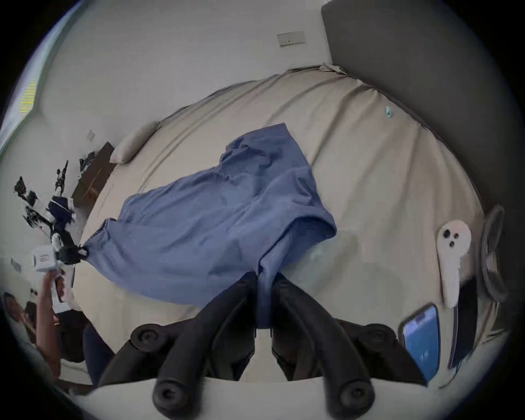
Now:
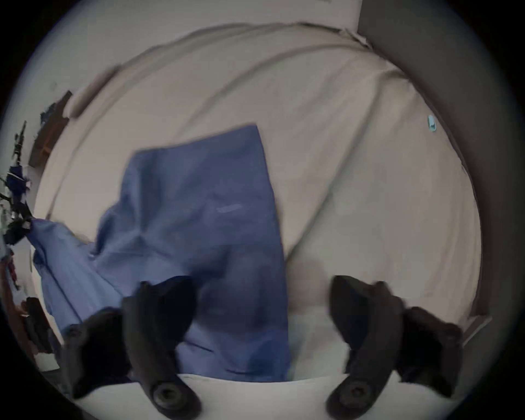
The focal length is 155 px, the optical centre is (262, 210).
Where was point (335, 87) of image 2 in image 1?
[316, 118]
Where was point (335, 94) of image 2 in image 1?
[316, 121]
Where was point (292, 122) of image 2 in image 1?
[298, 139]
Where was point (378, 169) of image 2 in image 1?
[340, 145]
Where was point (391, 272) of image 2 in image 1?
[360, 180]
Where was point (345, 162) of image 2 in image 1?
[323, 147]
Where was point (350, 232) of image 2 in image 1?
[330, 168]
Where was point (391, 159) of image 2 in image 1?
[348, 140]
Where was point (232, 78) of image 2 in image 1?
[264, 126]
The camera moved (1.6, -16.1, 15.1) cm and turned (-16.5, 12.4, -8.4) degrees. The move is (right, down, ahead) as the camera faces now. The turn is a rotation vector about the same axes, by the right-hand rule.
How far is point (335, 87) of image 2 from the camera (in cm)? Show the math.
Match in image 1: (316, 118)
Lens distortion: too large to triangulate
Depth: about 16.4 cm
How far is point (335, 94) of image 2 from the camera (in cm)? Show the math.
Match in image 1: (316, 121)
Lens distortion: too large to triangulate
Depth: about 15.9 cm
